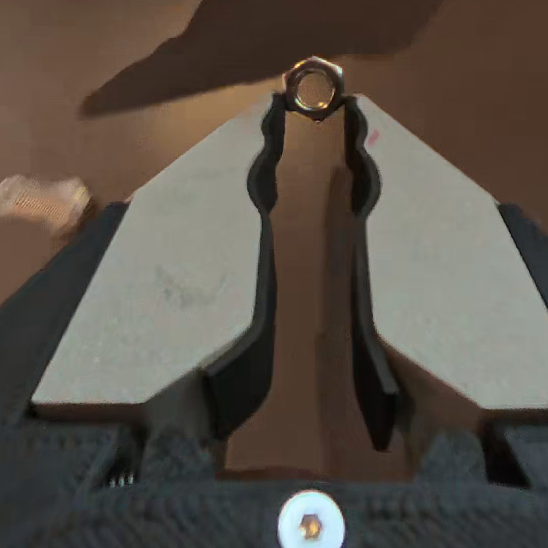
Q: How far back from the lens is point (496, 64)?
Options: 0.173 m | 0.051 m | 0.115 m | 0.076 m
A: 0.173 m
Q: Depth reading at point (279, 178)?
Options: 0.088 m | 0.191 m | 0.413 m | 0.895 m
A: 0.191 m
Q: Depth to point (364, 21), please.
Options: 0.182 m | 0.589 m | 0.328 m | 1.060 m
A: 0.182 m
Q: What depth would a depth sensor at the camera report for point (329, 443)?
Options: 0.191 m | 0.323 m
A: 0.191 m
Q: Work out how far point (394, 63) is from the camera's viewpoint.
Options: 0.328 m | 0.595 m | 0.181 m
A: 0.181 m
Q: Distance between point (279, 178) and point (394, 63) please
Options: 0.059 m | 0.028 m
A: 0.059 m
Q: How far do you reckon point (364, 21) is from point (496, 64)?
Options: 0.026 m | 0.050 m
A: 0.050 m
